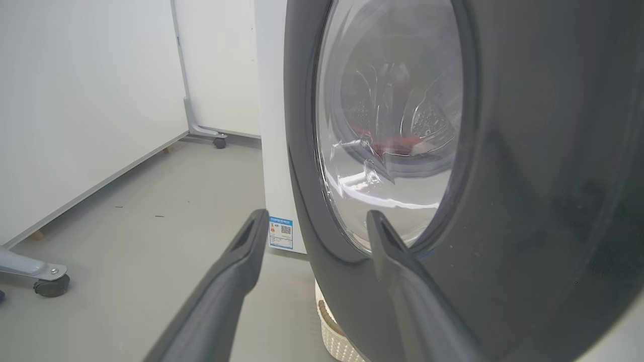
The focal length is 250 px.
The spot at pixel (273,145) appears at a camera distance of 499 millimetres.
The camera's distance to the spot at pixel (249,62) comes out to 1030 millimetres.
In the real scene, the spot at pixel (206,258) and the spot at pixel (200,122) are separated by 868 millimetres, point to point.
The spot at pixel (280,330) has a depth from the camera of 513 millimetres.
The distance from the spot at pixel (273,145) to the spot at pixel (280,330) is 389 millimetres.
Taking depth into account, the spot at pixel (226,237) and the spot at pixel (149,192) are 407 millimetres apart.
